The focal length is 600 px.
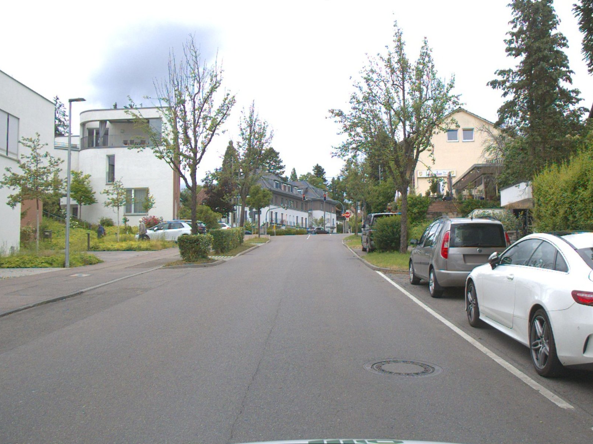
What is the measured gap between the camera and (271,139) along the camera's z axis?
38304 millimetres

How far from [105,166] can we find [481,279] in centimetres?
5111

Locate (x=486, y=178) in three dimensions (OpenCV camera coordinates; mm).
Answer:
(14116, -3111, 43986)

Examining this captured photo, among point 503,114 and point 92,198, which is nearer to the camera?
point 503,114

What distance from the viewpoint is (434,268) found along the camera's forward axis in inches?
499

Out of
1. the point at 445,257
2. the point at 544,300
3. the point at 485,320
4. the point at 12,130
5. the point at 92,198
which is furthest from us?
the point at 92,198

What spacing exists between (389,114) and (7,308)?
16.4 meters

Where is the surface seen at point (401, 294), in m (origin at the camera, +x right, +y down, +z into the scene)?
(2.27, 1.50, 12.91)

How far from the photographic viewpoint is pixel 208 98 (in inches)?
878

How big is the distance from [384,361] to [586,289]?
2.36 metres

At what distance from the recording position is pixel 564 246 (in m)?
6.32

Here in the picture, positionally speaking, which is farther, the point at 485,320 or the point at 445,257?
the point at 445,257

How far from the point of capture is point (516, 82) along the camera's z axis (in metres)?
21.3

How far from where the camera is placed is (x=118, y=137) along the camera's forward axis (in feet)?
193

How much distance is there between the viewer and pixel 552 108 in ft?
67.0

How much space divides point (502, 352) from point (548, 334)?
44.4 inches

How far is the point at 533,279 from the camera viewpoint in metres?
6.55

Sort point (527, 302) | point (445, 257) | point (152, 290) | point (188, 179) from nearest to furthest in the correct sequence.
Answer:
point (527, 302) < point (445, 257) < point (152, 290) < point (188, 179)

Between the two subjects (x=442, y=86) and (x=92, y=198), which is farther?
(x=92, y=198)

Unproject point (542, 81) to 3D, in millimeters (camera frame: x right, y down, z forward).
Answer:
(8876, -4847, 21199)

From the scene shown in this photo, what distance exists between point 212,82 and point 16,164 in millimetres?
10859

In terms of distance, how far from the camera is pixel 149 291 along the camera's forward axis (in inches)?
570

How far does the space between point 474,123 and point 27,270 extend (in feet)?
144
